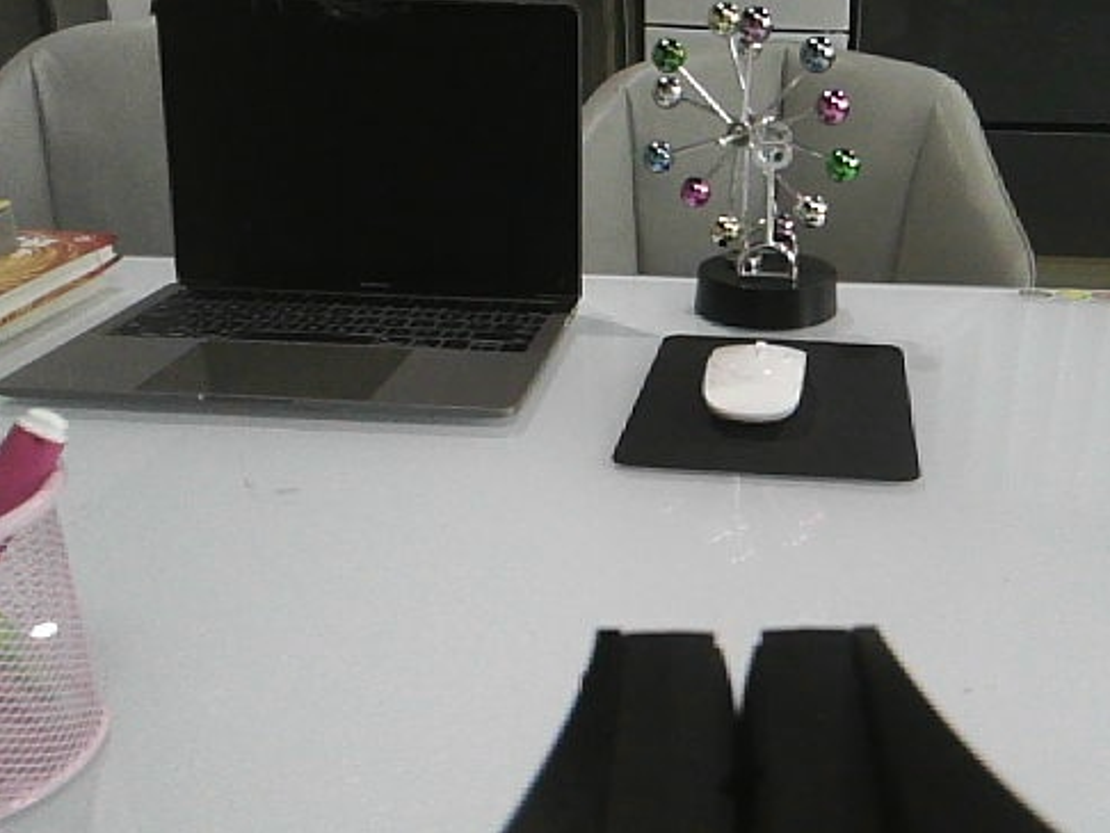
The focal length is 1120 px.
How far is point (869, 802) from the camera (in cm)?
9.0
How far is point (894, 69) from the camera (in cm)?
103.8
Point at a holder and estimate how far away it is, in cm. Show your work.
Location: (49, 699)
Opposite edges: (52, 473), (52, 790)
Apparent span = 790 − 473 = 317 px
True span ≈ 10.4 cm
Distance from the camera = focal length × true span ÷ apparent span = 1120 × 10.4 ÷ 317 = 36.7 cm
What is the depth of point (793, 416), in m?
0.646
